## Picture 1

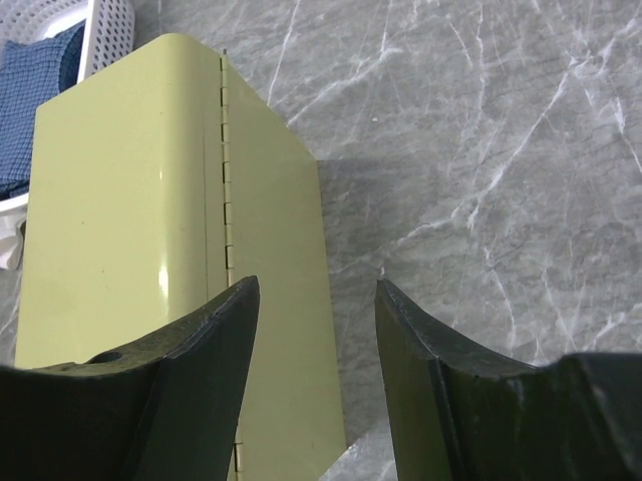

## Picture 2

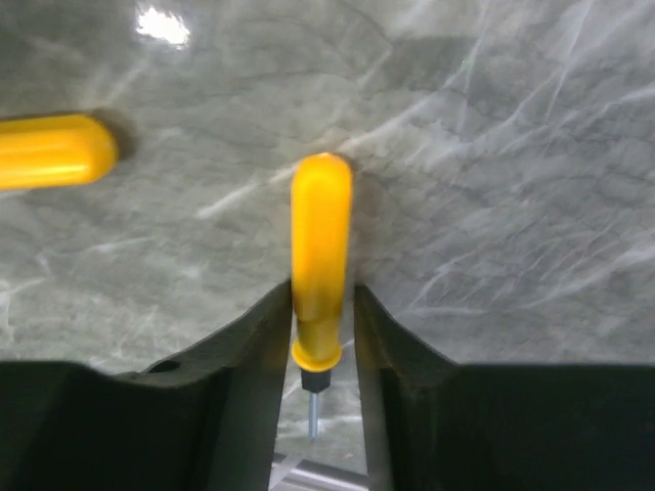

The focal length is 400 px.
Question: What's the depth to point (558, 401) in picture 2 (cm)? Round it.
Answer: 3 cm

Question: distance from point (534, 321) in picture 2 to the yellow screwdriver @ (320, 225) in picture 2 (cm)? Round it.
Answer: 10 cm

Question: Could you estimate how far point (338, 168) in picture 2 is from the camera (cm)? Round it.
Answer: 11 cm

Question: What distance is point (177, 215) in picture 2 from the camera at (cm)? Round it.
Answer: 14 cm

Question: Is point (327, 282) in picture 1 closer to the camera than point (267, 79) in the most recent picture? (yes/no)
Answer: no

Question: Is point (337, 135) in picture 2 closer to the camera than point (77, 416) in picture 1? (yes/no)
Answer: no

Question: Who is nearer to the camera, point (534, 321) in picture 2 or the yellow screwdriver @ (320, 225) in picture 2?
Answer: the yellow screwdriver @ (320, 225) in picture 2

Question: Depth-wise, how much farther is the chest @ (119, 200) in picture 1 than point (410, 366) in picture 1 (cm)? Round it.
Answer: 13 cm

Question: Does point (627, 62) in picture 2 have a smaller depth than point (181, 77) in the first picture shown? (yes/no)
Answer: yes

